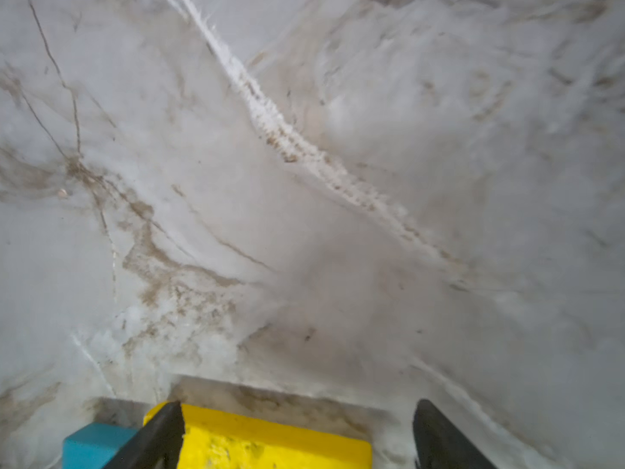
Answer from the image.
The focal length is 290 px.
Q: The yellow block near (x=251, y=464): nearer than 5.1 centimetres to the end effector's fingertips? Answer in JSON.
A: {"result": true}
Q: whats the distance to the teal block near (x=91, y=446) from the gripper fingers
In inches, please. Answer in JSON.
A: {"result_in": 3.7}
